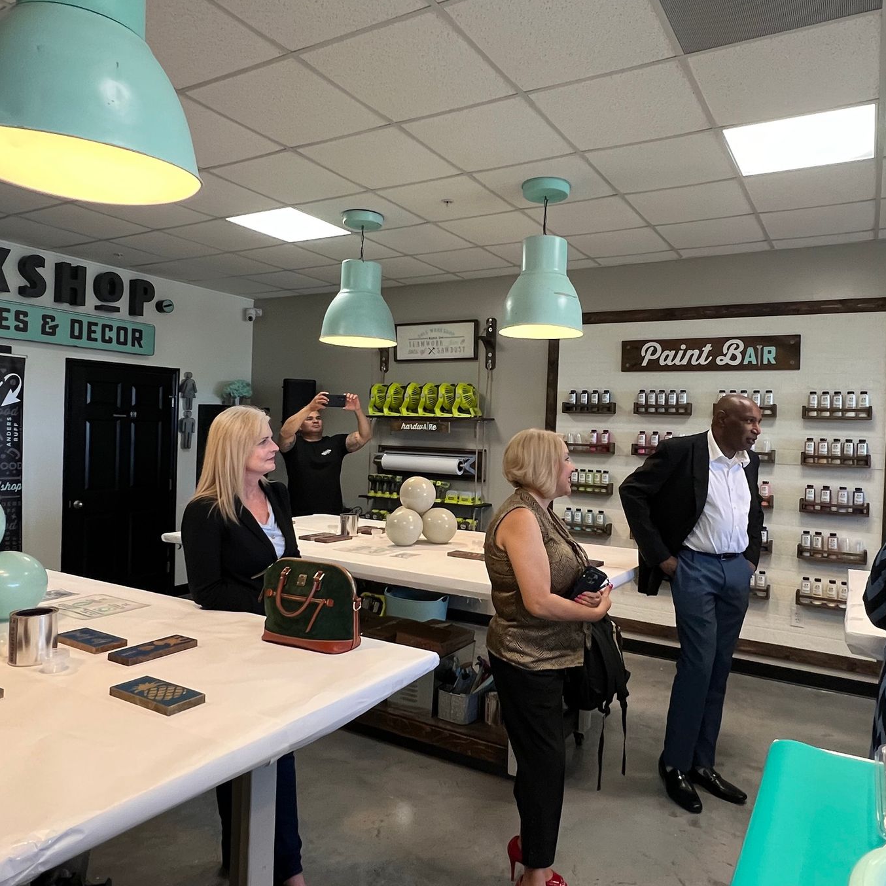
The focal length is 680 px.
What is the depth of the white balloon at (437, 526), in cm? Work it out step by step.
Edges: (439, 507), (439, 544)
Real span ~ 20.8 cm
Span in the image = 544 - 507 = 37 px
Distance from the camera = focal length * real span / span in the image = 680 * 20.8 / 37 = 382.3 cm
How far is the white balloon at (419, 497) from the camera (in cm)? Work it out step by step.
Edges: (419, 476), (419, 514)
Real span ~ 22.0 cm
Span in the image = 514 - 476 = 38 px
Distance from the camera = focal length * real span / span in the image = 680 * 22.0 / 38 = 393.7 cm
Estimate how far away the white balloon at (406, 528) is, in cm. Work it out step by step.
Edges: (403, 506), (403, 546)
Real span ~ 21.6 cm
Span in the image = 546 - 506 = 40 px
Distance from the camera = focal length * real span / span in the image = 680 * 21.6 / 40 = 367.2 cm
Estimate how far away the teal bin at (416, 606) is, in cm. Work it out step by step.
Edges: (385, 600), (447, 609)
Real span ~ 37.0 cm
Span in the image = sqrt((447 - 385)**2 + (609 - 600)**2) = 63 px
Distance from the camera = focal length * real span / span in the image = 680 * 37.0 / 63 = 399.4 cm
